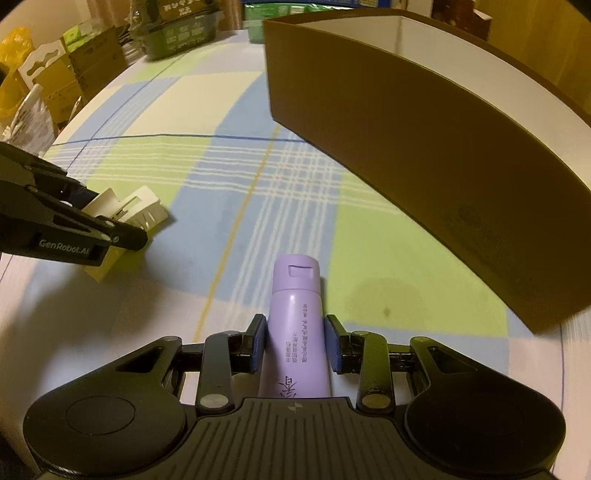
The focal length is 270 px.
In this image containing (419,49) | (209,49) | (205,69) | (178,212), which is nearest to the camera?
(178,212)

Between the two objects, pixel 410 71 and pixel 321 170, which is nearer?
pixel 410 71

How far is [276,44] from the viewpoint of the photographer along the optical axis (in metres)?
0.190

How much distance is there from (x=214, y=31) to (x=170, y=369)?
2.203 feet

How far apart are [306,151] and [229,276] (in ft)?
0.476

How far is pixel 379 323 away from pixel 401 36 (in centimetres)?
39.9

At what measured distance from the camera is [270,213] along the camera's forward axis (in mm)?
217

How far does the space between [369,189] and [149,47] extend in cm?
55.3

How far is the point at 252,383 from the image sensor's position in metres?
0.137

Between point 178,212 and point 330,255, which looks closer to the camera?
point 330,255

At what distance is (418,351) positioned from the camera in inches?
3.10

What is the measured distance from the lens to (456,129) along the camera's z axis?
129 mm

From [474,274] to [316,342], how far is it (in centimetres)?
14.6

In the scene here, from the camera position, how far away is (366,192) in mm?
227

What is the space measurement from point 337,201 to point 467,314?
13.6cm

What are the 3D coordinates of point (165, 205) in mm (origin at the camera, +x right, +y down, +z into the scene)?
(-115, -46, 227)

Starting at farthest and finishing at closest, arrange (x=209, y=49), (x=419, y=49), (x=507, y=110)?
(x=209, y=49) > (x=419, y=49) > (x=507, y=110)

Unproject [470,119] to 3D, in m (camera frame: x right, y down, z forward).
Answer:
(0.098, -0.076, 0.117)

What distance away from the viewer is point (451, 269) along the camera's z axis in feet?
0.612

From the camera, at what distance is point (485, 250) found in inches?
6.39

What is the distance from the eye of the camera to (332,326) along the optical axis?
118 mm

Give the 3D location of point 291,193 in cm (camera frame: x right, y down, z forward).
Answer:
(-0.2, -5.3, 22.9)
